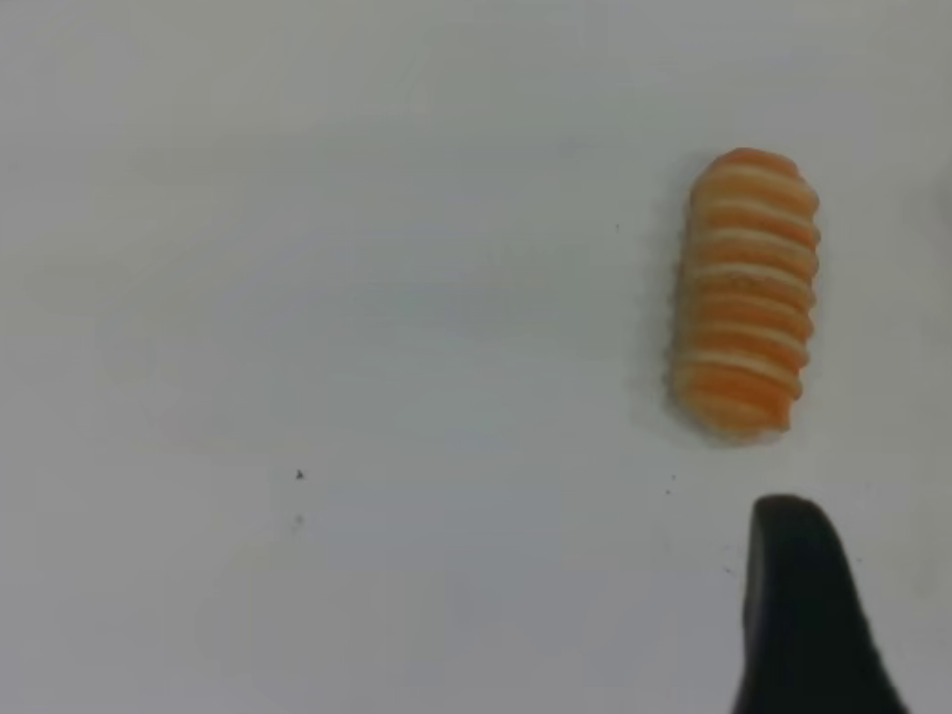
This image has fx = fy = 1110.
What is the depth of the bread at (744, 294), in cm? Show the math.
True size ≈ 6.2 cm
Endpoints: (679, 289), (813, 301)
Size in the image = √((813 − 679)² + (301 − 289)²) = 135 px
Depth = focal length × true size ÷ size in the image = 1110 × 6.2 ÷ 135 = 51.0 cm
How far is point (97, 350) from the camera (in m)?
0.524
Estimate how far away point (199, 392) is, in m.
0.517
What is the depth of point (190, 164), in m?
0.569
